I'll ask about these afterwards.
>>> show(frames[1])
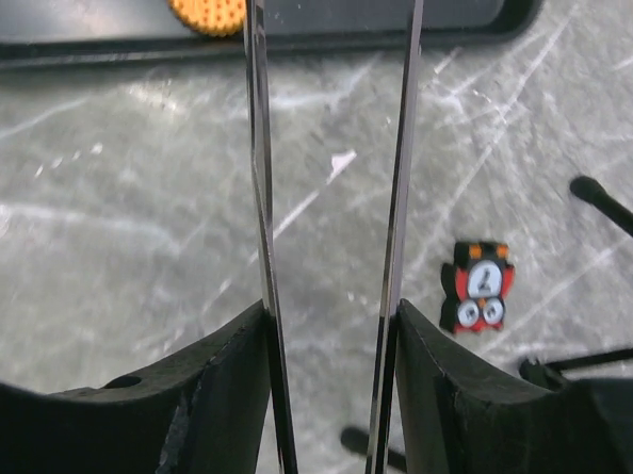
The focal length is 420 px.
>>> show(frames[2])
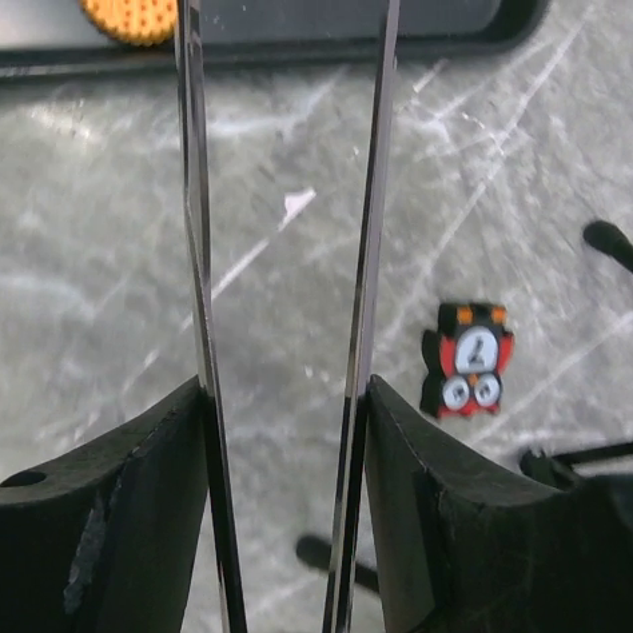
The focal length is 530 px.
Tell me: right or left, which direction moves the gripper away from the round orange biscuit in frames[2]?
right
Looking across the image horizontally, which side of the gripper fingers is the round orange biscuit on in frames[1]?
left
